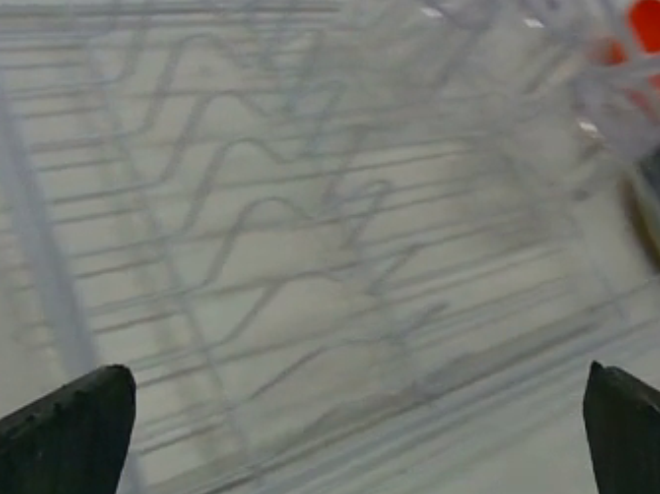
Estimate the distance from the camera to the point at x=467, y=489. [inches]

Estimated at 16.9 inches.

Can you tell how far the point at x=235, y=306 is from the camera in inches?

16.3 inches.

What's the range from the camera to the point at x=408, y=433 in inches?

About 16.8 inches from the camera.

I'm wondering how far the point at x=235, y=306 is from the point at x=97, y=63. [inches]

I'd say 6.1 inches.

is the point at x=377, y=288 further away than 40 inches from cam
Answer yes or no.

No

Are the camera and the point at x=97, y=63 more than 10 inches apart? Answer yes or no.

Yes

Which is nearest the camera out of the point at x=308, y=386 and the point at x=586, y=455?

The point at x=308, y=386, I think.

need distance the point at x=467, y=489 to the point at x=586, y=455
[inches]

My estimate is 3.9 inches.

